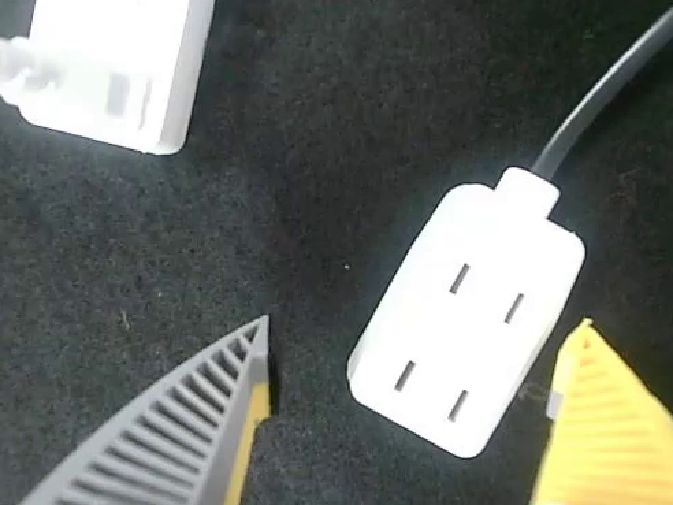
Quick one: depth of the point at [560, 23]? 13.6 cm
For my depth test, please say which of the white outlet socket near [465, 323] and the point at [293, 337] is the farther object. The point at [293, 337]
What is the depth value of the point at [335, 290]? 14.2 cm
From this vantage point, how far off is the point at [164, 153]? 13.6 cm
The point at [200, 415]: less than 6 cm from camera? No
